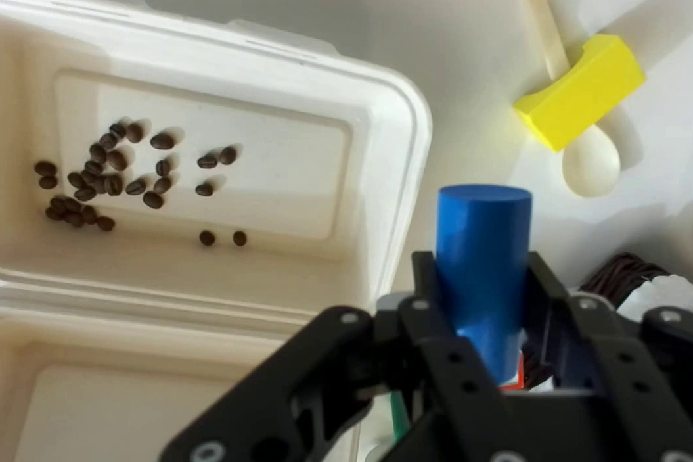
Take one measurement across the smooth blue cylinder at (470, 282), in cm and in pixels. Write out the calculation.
True size: about 2.6 cm
Endpoints: (439, 280), (524, 286)
Apparent size = sqrt((524 - 439)^2 + (286 - 280)^2) = 85 px
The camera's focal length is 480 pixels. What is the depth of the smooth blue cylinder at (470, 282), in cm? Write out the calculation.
Depth = focal length * true size / apparent size = 480 * 2.6 / 85 = 14.7 cm
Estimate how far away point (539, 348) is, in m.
0.14
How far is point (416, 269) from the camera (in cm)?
15.3
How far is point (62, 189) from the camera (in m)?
0.29
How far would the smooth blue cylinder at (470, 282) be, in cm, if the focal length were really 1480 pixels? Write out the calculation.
Depth = focal length * true size / apparent size = 1480 * 2.6 / 85 = 45.3 cm
